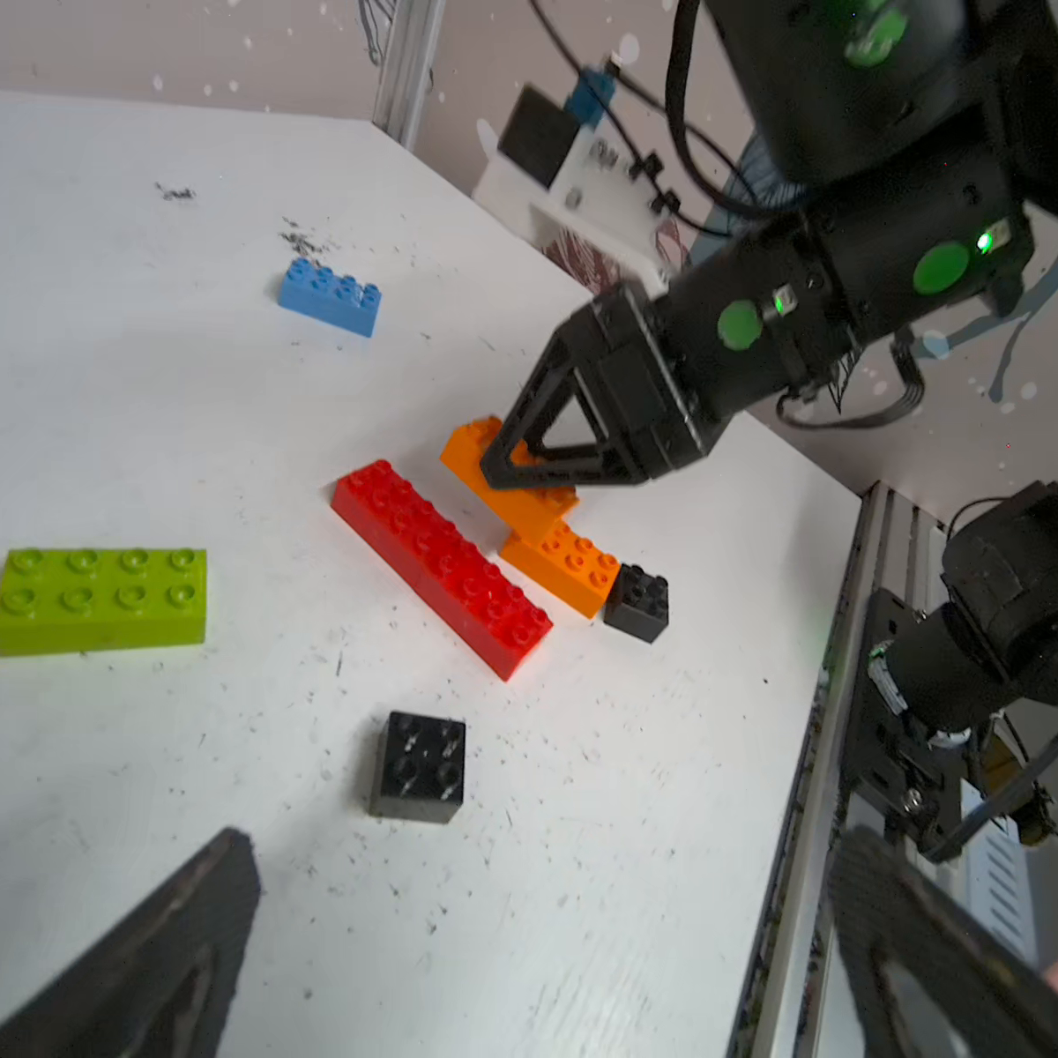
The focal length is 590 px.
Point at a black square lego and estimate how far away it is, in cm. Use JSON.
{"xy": [418, 773], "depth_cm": 21.9}
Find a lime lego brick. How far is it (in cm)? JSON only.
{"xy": [78, 600], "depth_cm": 21.3}
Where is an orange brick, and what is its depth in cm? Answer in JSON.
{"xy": [565, 563], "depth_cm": 33.3}
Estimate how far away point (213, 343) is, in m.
0.359
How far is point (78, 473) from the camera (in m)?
0.267
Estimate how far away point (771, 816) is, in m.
0.304
